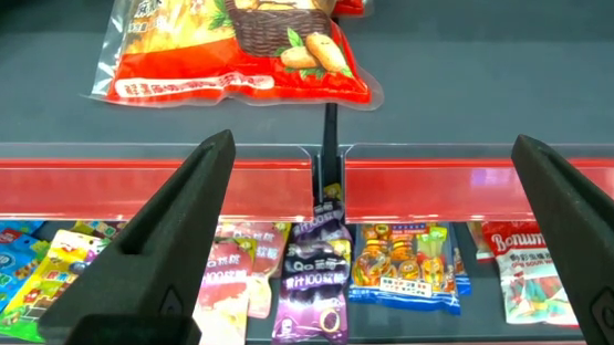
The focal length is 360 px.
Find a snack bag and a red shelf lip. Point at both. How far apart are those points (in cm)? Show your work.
Snack bag: pixel (402, 269), depth ≈ 55.9 cm
Red shelf lip: pixel (399, 189), depth ≈ 21.6 cm
Offset in the image plane ≈ 15.9 cm
Depth offset = 55.9 - 21.6 = 34.3 cm
Distance = √(offset in the image plane² + depth offset²) = √(15.9² + 34.3²) = 37.8 cm
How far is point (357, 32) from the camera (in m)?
0.313
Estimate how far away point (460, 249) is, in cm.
60.2
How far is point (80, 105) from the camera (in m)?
0.251
